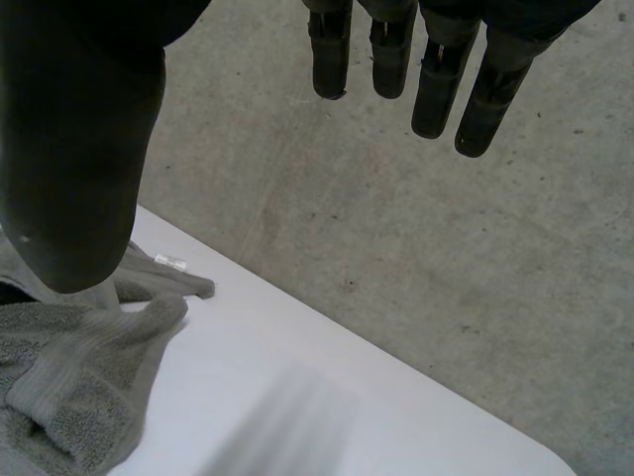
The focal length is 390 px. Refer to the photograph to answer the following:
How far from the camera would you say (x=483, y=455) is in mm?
521

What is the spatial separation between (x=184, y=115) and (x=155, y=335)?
46.1cm

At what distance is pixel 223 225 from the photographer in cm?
74.7

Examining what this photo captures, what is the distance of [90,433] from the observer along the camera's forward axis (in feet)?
0.925

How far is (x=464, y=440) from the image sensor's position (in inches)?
21.03

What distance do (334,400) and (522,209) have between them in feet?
1.283

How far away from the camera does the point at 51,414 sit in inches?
10.91

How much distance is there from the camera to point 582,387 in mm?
595

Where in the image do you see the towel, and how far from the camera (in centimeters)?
(79, 377), 32.1 centimeters

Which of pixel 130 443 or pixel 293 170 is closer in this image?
pixel 130 443

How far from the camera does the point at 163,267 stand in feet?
1.854

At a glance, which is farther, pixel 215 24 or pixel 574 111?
pixel 215 24

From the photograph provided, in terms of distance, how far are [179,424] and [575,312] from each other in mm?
568

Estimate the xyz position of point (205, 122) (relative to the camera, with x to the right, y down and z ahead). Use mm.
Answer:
(-202, -209, 728)

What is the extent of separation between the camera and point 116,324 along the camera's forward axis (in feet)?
1.273

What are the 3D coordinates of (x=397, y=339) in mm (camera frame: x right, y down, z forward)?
(145, 181, 674)

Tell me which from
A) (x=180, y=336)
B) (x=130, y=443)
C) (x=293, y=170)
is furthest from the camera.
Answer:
(x=293, y=170)

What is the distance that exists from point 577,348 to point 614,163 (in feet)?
0.914
